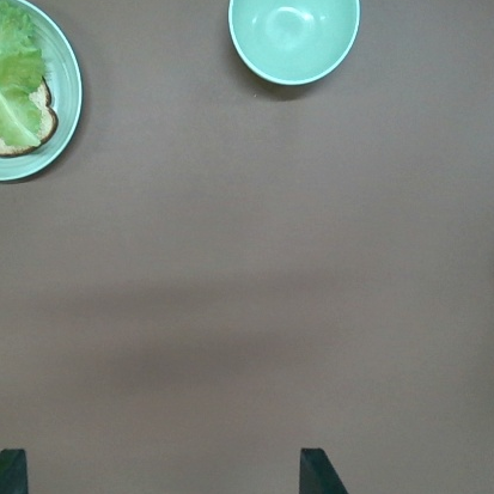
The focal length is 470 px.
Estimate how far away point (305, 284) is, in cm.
58.1
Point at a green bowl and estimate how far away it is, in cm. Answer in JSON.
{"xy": [292, 36], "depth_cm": 51.4}
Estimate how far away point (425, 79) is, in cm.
53.2
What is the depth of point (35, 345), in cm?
59.6
